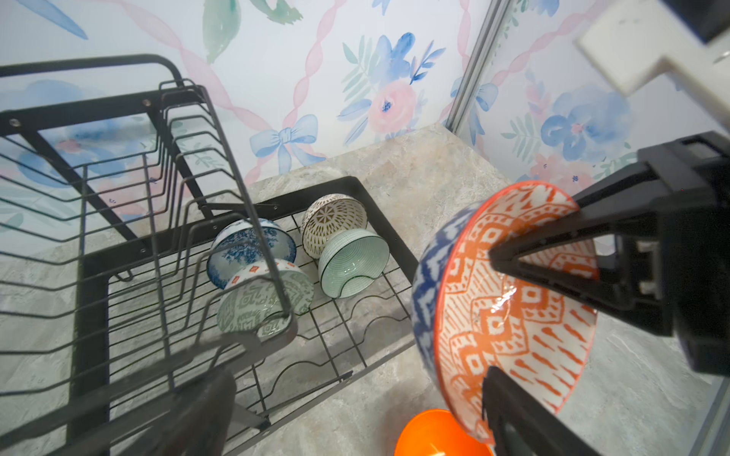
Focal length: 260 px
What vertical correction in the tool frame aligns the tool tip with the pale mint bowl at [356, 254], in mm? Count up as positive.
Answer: -117
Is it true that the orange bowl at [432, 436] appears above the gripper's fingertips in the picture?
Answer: no
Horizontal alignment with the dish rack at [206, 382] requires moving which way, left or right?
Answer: left
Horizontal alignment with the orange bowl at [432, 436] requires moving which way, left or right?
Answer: right
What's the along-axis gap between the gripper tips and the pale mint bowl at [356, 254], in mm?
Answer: 279
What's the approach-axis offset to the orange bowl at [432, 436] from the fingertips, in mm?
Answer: 100
